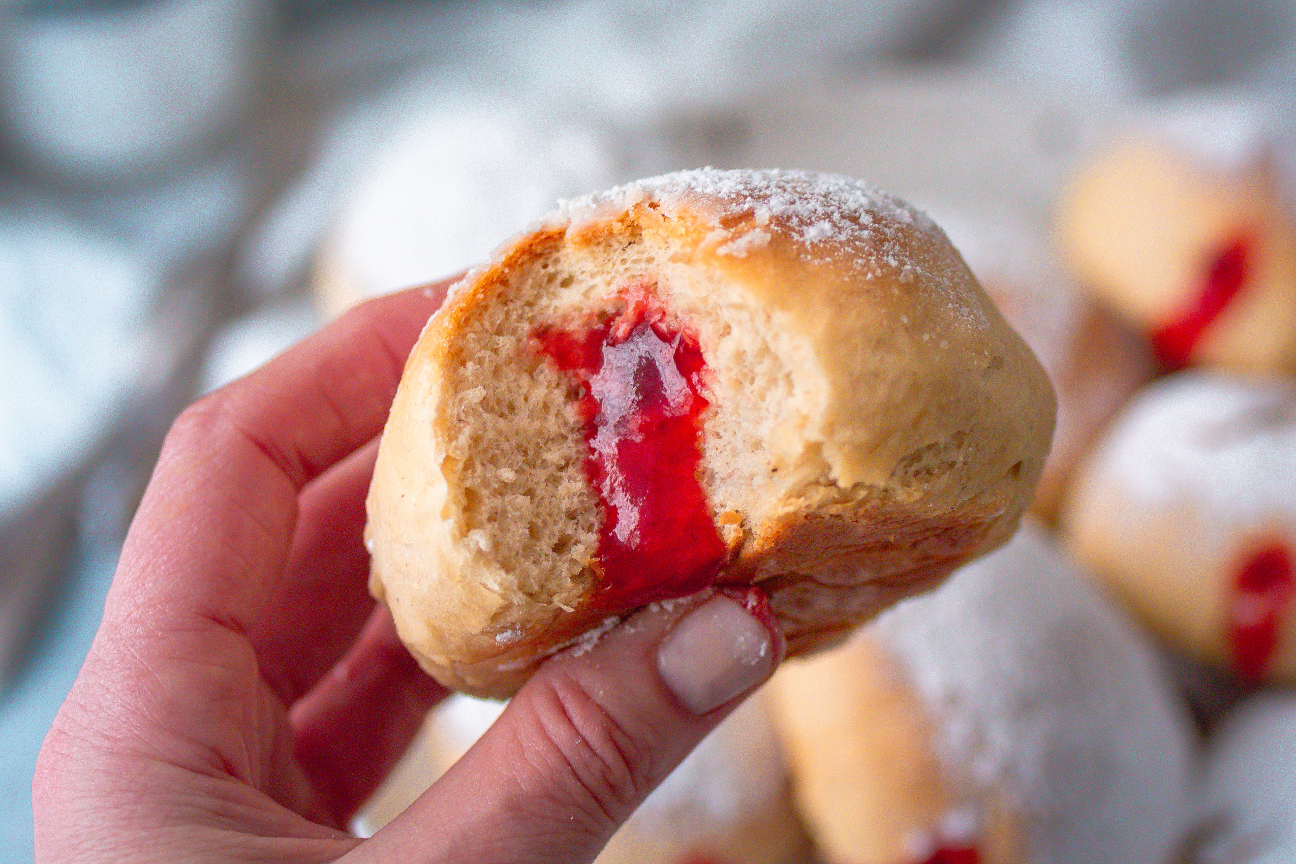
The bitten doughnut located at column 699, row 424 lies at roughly 16.6 centimetres from the camera.
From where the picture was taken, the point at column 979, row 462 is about 16.3 centimetres away.
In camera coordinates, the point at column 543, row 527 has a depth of 16.8 centimetres.
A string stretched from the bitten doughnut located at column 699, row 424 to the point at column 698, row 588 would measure 2.3 centimetres.
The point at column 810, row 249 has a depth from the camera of 15.8 centimetres.
